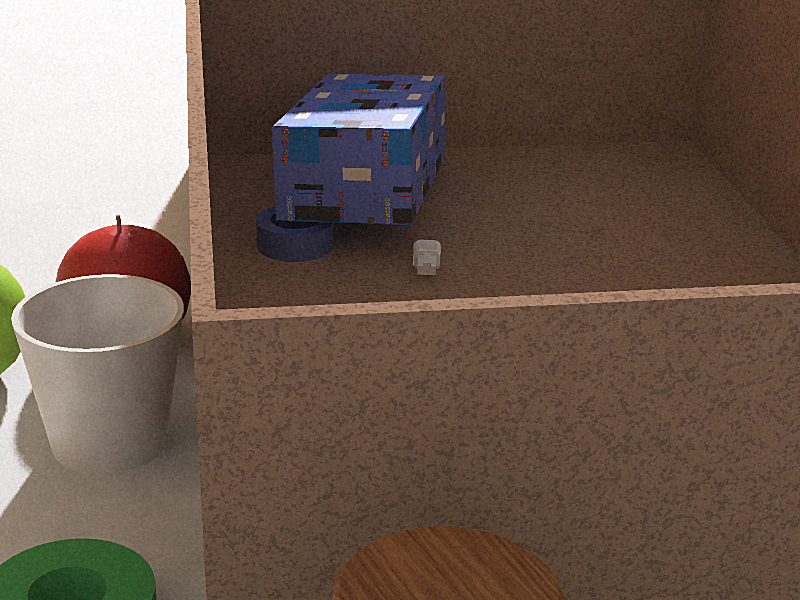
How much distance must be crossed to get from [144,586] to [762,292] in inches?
10.90

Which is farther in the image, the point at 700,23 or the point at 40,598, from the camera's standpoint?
the point at 700,23

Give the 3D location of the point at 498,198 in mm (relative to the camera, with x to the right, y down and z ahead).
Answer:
(70, -73, 1003)

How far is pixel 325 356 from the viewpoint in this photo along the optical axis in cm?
48.1

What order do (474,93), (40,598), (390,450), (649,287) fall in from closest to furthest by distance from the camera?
(390,450), (40,598), (649,287), (474,93)

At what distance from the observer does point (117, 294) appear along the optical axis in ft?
2.345

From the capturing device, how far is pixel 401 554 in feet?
1.490

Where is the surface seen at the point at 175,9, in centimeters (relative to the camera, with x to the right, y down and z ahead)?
(-23.1, -29.9, 144.5)

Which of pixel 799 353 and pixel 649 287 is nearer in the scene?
pixel 799 353

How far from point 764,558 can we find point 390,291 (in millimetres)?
366

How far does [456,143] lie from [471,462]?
0.609 metres

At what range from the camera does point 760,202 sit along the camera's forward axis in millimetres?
983

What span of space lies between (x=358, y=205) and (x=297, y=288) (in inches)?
2.68

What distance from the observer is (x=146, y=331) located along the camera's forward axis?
2.348 ft

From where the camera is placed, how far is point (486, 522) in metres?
0.523

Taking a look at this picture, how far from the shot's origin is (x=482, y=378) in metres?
0.494

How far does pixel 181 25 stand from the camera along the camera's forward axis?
139.3 cm

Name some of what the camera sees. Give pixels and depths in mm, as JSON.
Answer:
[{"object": "box", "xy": [360, 149], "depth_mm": 876}]
